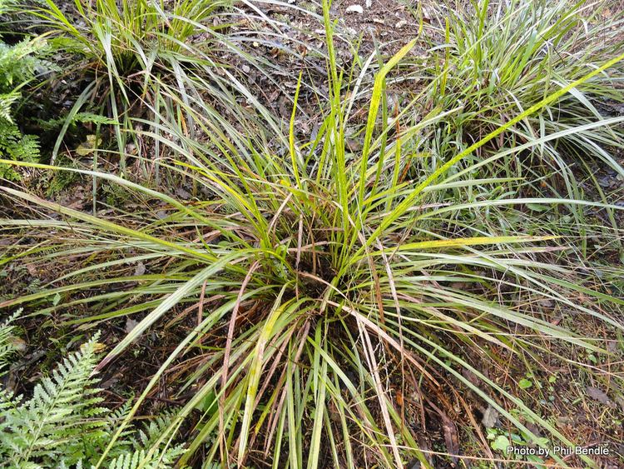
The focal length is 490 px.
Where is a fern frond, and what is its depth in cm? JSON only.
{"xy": [56, 408], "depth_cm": 91.1}
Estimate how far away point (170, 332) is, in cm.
123.2
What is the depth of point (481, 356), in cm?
125.6
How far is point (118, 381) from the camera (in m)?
1.169
